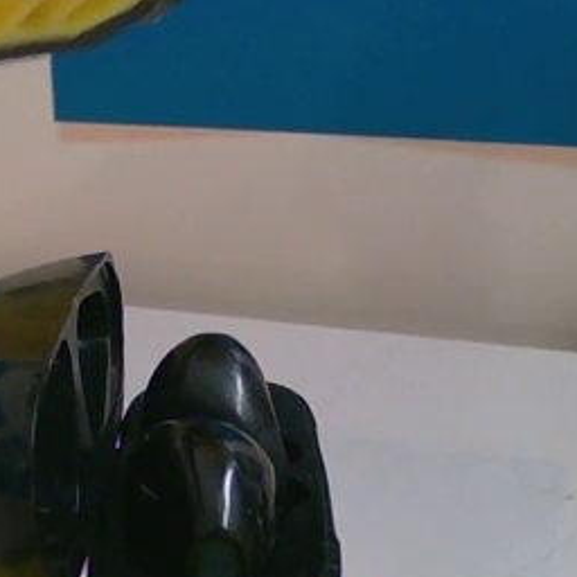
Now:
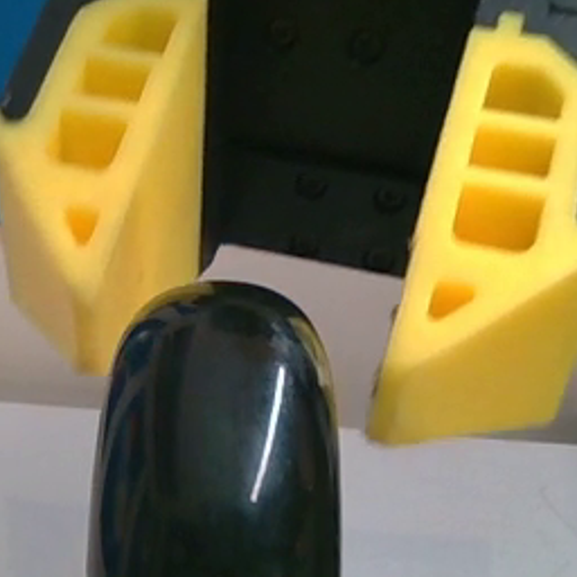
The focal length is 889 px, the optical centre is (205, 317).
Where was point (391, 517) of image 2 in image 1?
[468, 422]
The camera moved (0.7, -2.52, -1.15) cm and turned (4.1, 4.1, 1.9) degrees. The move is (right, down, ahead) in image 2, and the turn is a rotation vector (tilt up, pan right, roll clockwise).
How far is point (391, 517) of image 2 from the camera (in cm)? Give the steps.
In image 1: (468, 422)
Lens distortion: small
With the camera's turn undone = (468, 422) rotated by (-4.1, -4.1, -1.9) degrees = (407, 477)
Shift in y = 477 - 517 = -40 px
Pixels from centre = 477 - 317 = 160 px
Depth = (focal length * move down - pixels from centre * move ahead) / shift = (889 * (-2.52) - 160 * (-1.15)) / (-40) = (-2240.28 - (-184)) / (-40) = -2056.28 / (-40) = 51.4 cm
